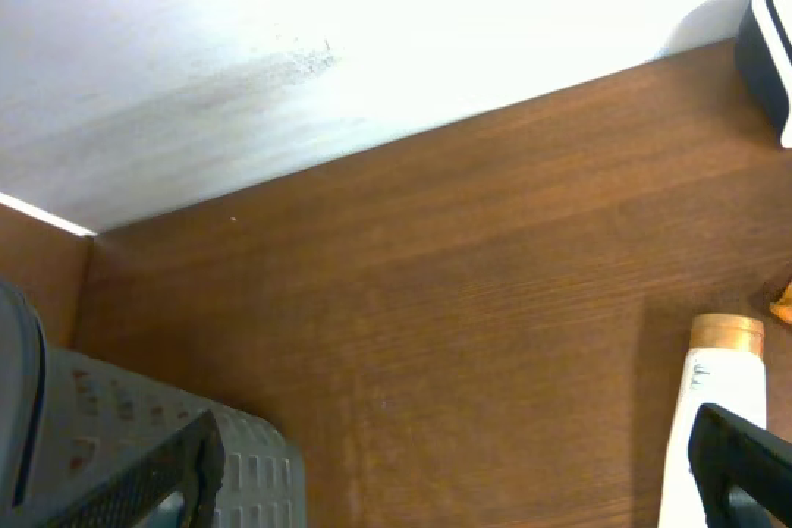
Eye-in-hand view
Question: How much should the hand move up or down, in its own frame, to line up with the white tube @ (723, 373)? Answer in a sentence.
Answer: Move the gripper 142 millimeters down.

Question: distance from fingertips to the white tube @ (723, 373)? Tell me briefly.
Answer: My estimate: 304 millimeters.

